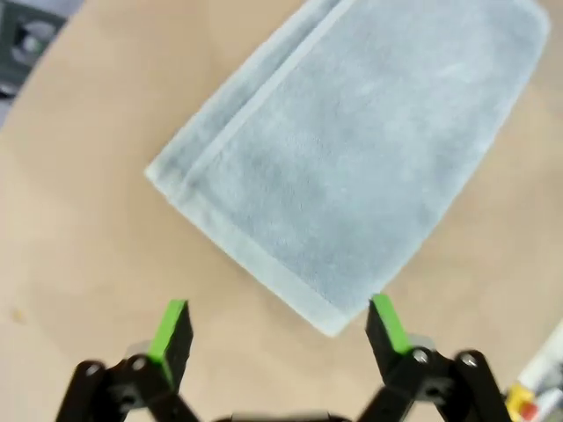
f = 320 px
Camera distance of the point at [135, 265]?
(a) 55.6 centimetres (b) 34.5 centimetres (c) 89.6 centimetres (d) 21.4 centimetres
d
The point at [52, 120] or the point at [535, 309]: which one is nearer the camera?
(a) the point at [52, 120] (b) the point at [535, 309]
a
What's the camera's distance to the point at [288, 12]?
(a) 27.2 centimetres (b) 18.9 centimetres (c) 56.1 centimetres (d) 39.1 centimetres
b
Kindly provide the distance between the point at [135, 265] and the point at [52, 120].
(a) 12.8 centimetres (b) 9.1 centimetres (c) 6.4 centimetres
a
How far back from the lens is the point at [320, 126]?
(a) 35.2 centimetres (b) 20.7 centimetres
b
What's the depth of the point at [331, 56] in this frame?
(a) 10.0 centimetres (b) 5.0 centimetres (c) 2.5 centimetres (d) 19.8 centimetres
d
What is the Euclidean distance between the point at [246, 48] and the point at [288, 12]?
(a) 4.0 centimetres (b) 2.0 centimetres
a
